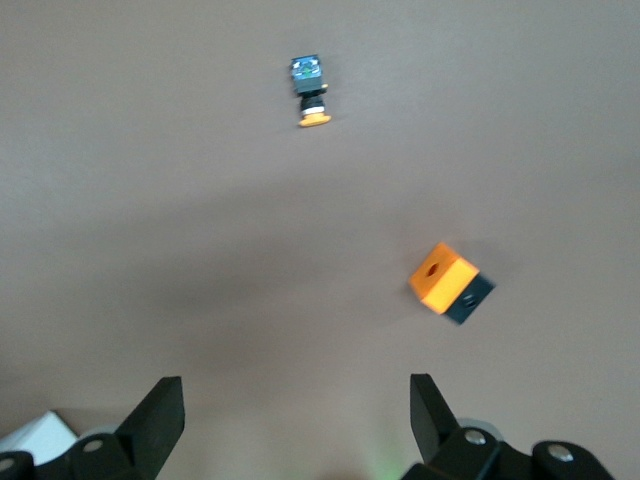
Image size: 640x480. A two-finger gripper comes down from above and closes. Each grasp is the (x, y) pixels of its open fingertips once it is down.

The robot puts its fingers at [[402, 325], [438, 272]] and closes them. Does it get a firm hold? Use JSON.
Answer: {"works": false, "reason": "finger_hits_object"}

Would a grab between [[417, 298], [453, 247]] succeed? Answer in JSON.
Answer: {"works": true}

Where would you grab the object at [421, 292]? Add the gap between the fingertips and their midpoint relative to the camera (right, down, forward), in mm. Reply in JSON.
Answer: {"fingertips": [[416, 299], [473, 261]], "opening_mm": 90, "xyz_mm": [164, 52, 517]}

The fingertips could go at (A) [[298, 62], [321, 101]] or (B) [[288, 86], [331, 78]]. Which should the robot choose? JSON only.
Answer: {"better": "B", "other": "too_narrow"}

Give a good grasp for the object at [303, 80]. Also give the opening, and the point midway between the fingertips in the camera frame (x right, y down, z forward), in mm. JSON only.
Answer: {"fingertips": [[288, 95], [334, 87]], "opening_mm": 58, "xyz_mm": [-14, -187, 482]}

